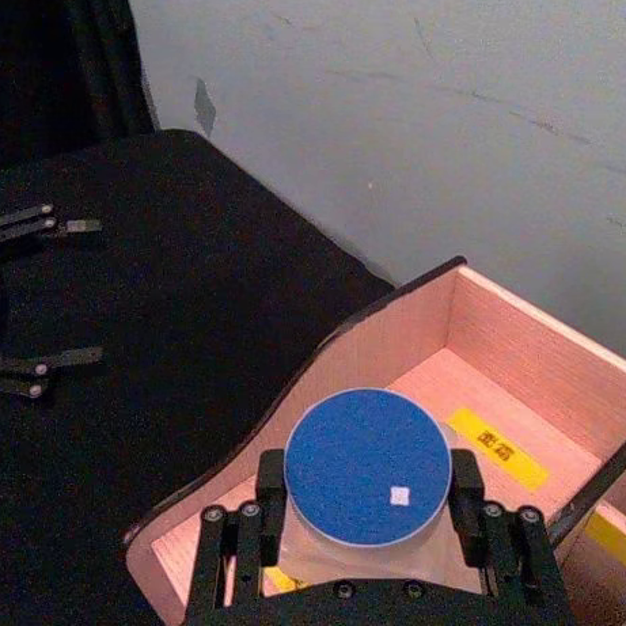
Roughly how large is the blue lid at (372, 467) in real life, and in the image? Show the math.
Real span ≈ 4.5 cm
Edge pixels: (285, 467), (450, 467)
Span in pixels = 450 − 285 = 165 px
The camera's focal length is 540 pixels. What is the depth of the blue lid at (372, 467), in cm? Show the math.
Depth = focal length × real span / span in pixels = 540 × 4.5 / 165 = 14.7 cm
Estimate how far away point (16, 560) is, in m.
0.29
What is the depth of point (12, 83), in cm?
71.6
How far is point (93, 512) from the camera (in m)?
0.31
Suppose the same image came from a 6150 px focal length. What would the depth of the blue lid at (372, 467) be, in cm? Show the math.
Depth = focal length × real span / span in pixels = 6150 × 4.5 / 165 = 167.7 cm
